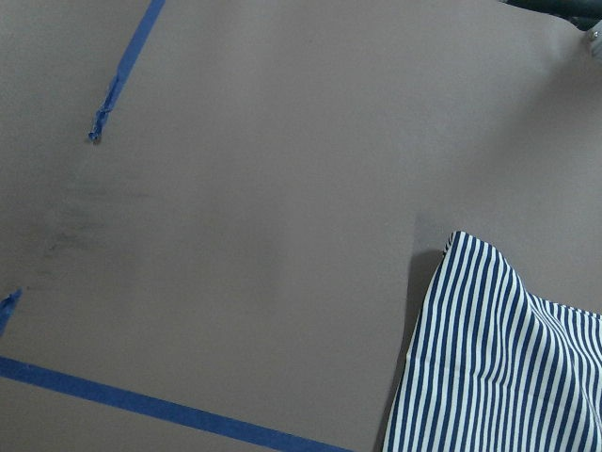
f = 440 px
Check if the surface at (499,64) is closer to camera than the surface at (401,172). No.
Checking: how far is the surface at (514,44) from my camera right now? 38.8 centimeters.
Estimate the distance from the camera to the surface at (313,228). 30.0 centimeters.
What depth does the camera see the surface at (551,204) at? 34.3 centimeters.
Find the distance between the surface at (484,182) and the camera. 33.8 centimeters.
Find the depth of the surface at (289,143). 31.7 centimeters.
